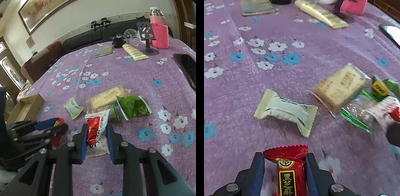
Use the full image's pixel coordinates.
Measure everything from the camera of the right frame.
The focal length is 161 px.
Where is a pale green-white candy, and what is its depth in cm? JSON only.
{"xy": [287, 111], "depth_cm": 14.2}
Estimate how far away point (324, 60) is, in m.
0.214
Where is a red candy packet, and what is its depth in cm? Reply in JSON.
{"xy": [289, 186], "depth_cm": 10.2}
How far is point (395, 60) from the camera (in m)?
0.232
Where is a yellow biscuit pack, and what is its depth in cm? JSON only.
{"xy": [342, 89], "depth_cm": 17.3}
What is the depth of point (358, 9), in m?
0.337
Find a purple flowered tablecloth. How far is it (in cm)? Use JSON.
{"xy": [223, 81], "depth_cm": 18.4}
